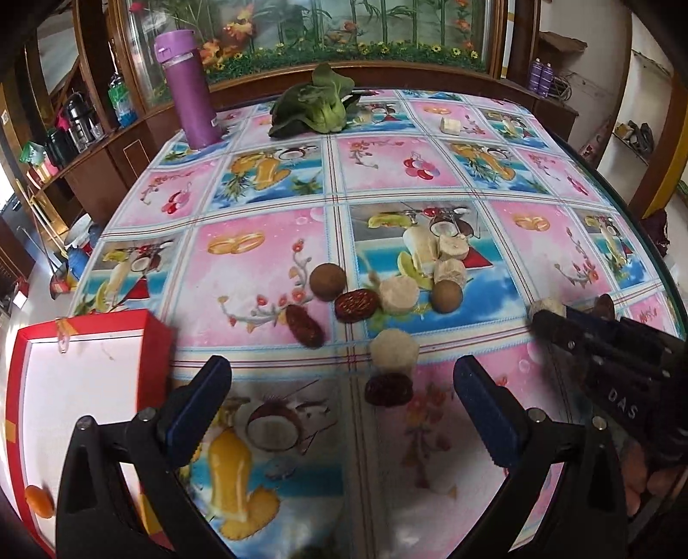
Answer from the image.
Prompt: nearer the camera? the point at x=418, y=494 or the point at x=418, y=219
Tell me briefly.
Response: the point at x=418, y=494

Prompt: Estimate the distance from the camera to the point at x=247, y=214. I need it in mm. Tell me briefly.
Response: 234 millimetres, roughly.

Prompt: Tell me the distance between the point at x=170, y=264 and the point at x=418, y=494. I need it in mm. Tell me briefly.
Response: Somewhere around 257 millimetres.

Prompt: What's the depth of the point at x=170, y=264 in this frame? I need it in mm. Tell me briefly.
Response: Estimated at 206 millimetres.

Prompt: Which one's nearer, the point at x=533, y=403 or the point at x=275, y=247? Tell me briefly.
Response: The point at x=533, y=403, I think.

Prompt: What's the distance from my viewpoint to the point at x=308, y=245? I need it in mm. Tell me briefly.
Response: Roughly 206 millimetres.

